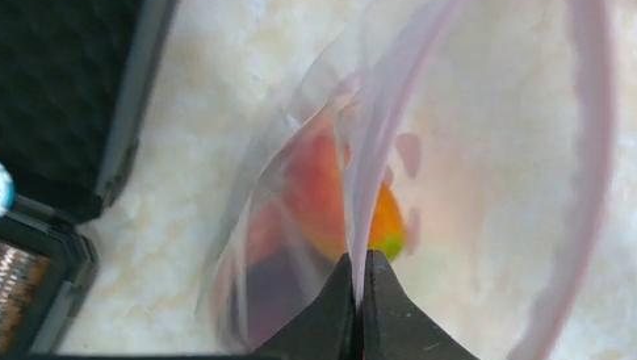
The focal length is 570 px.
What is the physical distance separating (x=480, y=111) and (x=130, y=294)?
0.953 ft

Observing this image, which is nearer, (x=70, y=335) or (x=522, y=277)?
(x=70, y=335)

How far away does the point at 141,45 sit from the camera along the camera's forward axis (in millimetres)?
286

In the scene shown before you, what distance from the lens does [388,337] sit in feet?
0.296

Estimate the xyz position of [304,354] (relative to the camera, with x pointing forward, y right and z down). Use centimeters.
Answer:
(8.4, -0.2, 2.6)

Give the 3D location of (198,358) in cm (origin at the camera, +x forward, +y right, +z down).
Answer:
(3.5, -0.7, 1.1)

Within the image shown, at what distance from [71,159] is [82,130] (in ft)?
0.068

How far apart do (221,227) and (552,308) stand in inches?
10.04

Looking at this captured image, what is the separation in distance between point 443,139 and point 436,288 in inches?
4.42

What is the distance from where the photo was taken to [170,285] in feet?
1.307

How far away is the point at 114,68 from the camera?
12.42 inches

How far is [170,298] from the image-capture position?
39.7 centimetres

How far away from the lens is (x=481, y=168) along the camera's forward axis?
0.431 metres

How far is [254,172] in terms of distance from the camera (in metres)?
0.415

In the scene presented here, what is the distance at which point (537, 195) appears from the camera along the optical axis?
43.4cm

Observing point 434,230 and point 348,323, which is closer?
point 348,323

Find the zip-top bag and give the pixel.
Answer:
(323,192)

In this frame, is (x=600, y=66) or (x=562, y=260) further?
(x=600, y=66)
